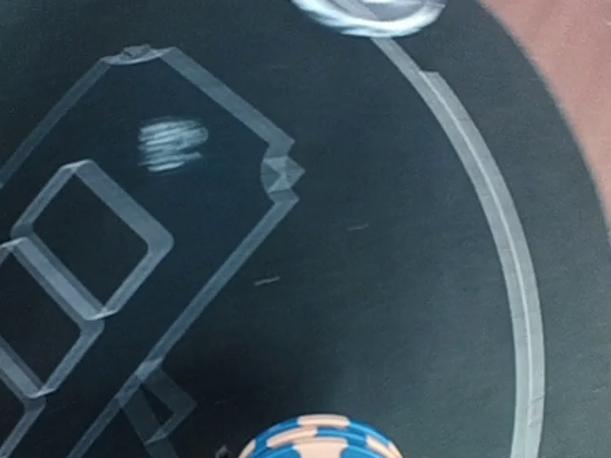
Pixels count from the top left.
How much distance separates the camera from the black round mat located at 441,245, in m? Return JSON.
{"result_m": 0.147}
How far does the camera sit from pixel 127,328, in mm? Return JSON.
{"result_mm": 136}
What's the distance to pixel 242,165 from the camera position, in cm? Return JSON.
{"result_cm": 14.8}
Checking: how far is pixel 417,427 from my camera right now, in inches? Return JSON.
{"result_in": 5.4}
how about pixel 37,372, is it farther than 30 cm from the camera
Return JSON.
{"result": false}
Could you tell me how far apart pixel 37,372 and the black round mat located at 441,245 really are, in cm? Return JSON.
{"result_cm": 14.1}
